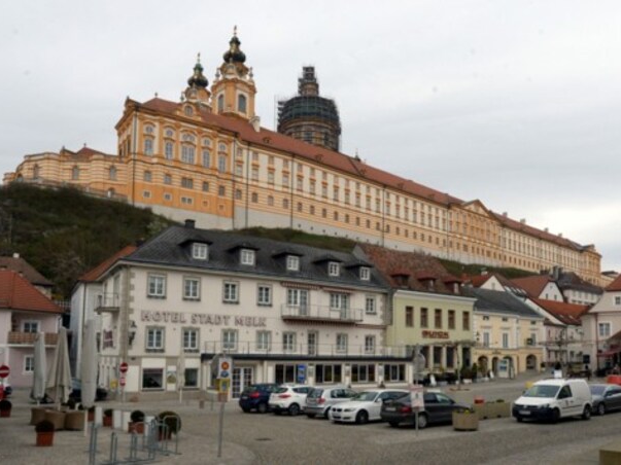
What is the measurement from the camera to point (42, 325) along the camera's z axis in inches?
2147

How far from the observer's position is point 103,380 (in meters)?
43.3

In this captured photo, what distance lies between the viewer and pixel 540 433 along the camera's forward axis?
22.3 metres

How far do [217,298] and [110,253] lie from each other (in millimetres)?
38766

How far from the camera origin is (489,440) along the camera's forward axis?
2070 cm

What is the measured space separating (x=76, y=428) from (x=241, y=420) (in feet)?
21.7

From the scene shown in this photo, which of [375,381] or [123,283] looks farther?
[375,381]

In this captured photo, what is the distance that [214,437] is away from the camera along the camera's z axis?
75.4 ft

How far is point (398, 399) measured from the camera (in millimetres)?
25506

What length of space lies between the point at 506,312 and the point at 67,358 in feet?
152

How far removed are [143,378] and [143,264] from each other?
19.9ft

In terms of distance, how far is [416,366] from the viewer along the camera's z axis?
35320mm

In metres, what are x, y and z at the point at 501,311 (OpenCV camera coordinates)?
(16.77, 6.94, 64.43)

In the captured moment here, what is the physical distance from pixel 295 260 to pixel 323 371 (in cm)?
753

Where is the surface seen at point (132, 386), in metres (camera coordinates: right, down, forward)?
(-9.40, 8.13, 39.45)

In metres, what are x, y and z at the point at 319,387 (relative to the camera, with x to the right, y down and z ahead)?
(0.40, 6.62, 31.57)

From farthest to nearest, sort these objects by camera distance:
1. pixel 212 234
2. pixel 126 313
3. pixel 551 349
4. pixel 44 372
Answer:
pixel 551 349, pixel 212 234, pixel 126 313, pixel 44 372

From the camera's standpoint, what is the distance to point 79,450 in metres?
19.9

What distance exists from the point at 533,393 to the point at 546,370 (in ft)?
140

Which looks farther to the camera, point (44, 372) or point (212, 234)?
point (212, 234)

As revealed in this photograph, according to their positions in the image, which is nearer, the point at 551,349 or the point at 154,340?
the point at 154,340

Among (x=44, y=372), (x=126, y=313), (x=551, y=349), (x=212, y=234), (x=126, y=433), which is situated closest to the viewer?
(x=126, y=433)

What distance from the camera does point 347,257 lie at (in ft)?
178
